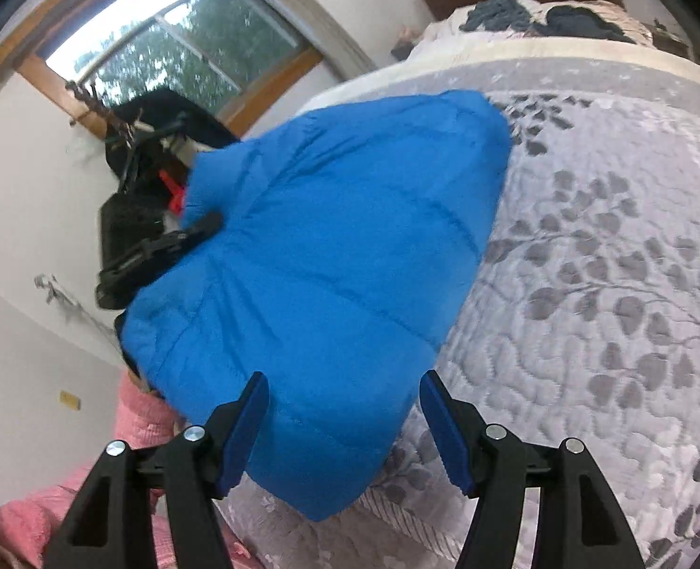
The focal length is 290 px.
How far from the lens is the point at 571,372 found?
13.6 centimetres

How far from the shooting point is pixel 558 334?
153 millimetres

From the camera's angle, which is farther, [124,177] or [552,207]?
[124,177]

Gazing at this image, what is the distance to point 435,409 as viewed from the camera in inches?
3.67

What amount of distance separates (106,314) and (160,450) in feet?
5.11

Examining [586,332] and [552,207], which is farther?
[552,207]

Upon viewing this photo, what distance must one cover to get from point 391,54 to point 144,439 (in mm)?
3106

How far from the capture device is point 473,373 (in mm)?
178

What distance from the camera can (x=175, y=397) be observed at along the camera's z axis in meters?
0.14

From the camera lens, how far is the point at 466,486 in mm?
61

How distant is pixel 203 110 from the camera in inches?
40.85

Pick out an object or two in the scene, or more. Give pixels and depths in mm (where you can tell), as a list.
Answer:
- pink sleeve [141, 418]: 219 mm
- jacket [324, 270]

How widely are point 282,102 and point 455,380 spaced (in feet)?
6.59

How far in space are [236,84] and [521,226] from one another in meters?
2.02

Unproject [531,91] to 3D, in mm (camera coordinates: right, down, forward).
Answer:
(251, -271, 274)

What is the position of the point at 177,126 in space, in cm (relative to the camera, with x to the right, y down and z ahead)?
(-68.7, -64.8, 88.5)

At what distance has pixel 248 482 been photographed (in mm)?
236

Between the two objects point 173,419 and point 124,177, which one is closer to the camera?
point 173,419
